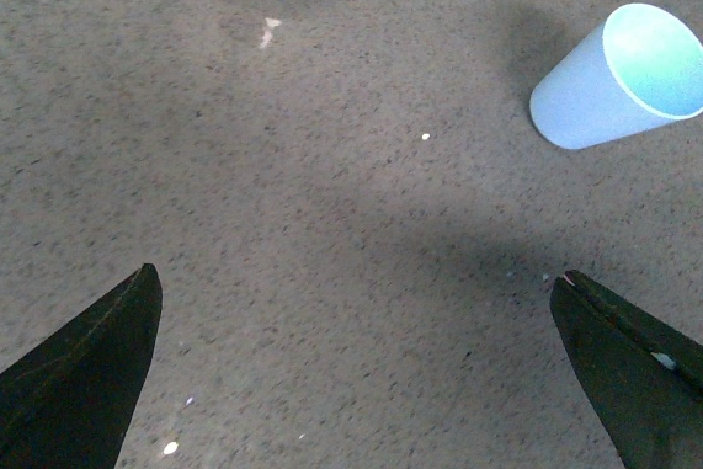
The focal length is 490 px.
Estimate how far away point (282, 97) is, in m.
0.31
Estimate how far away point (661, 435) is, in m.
0.07
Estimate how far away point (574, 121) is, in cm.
31.5
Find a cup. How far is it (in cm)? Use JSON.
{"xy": [613, 81], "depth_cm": 27.4}
